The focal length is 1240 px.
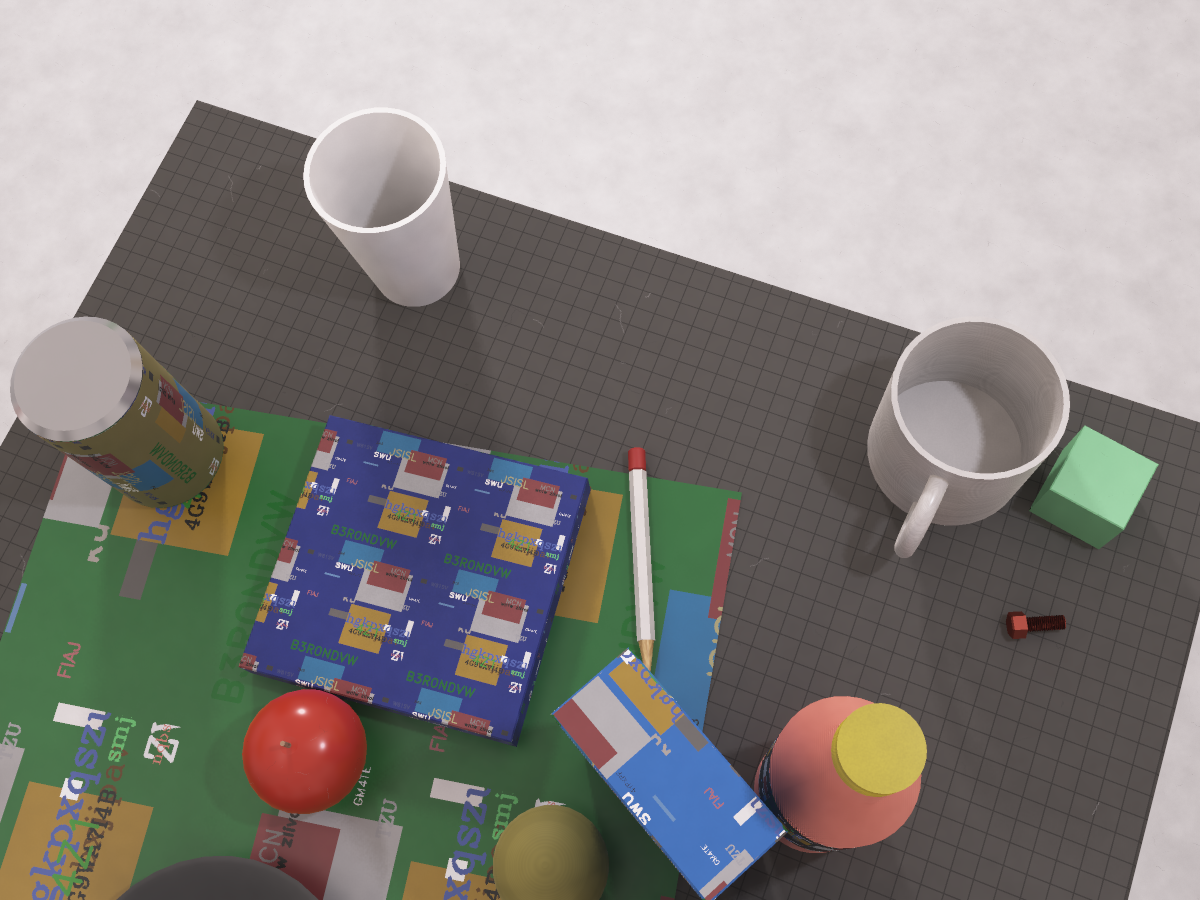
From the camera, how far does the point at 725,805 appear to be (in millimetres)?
463

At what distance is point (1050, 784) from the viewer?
24.85 inches

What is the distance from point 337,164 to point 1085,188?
4.491ft

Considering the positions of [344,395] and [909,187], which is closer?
[344,395]

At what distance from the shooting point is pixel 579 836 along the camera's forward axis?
1.934 ft

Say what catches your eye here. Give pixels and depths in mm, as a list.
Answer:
- cup (385, 189): 714 mm
- block (1093, 487): 638 mm

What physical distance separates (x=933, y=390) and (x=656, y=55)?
4.238 feet

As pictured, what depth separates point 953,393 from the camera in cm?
69.8

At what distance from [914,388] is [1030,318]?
1076 mm

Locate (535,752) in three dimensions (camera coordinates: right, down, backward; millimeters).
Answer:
(-34, 159, -651)

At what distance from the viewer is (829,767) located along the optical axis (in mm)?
447

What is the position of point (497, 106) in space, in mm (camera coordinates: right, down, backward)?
(-153, -512, -1848)

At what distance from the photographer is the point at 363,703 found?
0.657 meters

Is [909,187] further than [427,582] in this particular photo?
Yes

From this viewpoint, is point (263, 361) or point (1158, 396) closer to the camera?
point (263, 361)

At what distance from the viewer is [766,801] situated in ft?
1.857

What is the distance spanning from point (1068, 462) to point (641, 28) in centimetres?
140.4

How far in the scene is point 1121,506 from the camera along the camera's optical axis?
2.079 ft
